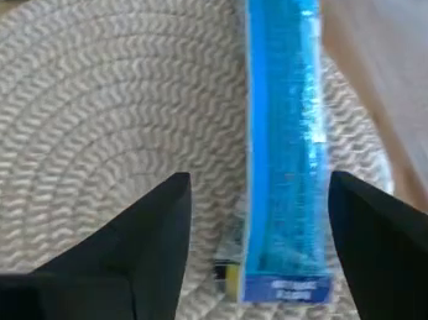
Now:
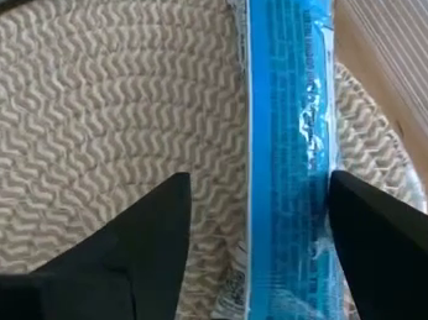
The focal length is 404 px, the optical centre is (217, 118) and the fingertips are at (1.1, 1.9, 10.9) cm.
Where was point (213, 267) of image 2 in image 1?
[208, 223]
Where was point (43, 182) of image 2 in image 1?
[67, 142]
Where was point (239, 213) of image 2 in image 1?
[232, 179]
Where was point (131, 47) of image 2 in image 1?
[148, 32]
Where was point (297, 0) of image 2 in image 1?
out of view
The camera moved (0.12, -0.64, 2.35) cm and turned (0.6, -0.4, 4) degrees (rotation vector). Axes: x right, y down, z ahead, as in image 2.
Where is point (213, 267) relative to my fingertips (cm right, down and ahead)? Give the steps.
In image 1: (208, 223)
Lens distortion: small
Corrected for the turn = (208, 223) rotated by (-0.6, 0.4, -4) degrees = (218, 228)
Disparity in y = 228 − 267 = -39 px
Pixels from centre = 228 − 118 = 110 px
Depth = (focal length × move down − pixels from centre × move ahead) / disparity = (404 × (-0.64) − 110 × 2.35) / (-39) = (-258.56 − 258.5) / (-39) = -517.06 / (-39) = 13.3 cm
Right of the camera = (x − centre x) × depth / focal length = (213 − 217) × 13.3 / 404 = -0.1 cm
Down from the camera = (y − centre y) × depth / focal length = (267 − 118) × 13.3 / 404 = 4.9 cm
From the fingertips = (right, down, depth) − fingertips = (-0.1, 4.9, 13.3) − (1.1, 1.9, 10.9) = (-1.2, 3.0, 2.4) cm
Between the fingers? no
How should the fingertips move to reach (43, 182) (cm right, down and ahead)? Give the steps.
In image 1: (67, 142)
Lens distortion: small
Corrected for the turn = (67, 142) rotated by (-0.6, 0.4, -4) degrees = (72, 156)
Disparity in x = 72 − 43 = 29 px
Pixels from centre = 72 − 217 = -145 px
Depth = (focal length × move right − pixels from centre × move ahead) / disparity = (404 × 0.12 − (-145) × 2.35) / 29 = (48.48 − (-340.75)) / 29 = 389.23 / 29 = 13.4 cm
Right of the camera = (x − centre x) × depth / focal length = (43 − 217) × 13.4 / 404 = -5.8 cm
Down from the camera = (y − centre y) × depth / focal length = (182 − 118) × 13.4 / 404 = 2.1 cm
From the fingertips = (right, down, depth) − fingertips = (-5.8, 2.1, 13.4) − (1.1, 1.9, 10.9) = (-6.9, 0.2, 2.5) cm
Between the fingers? no
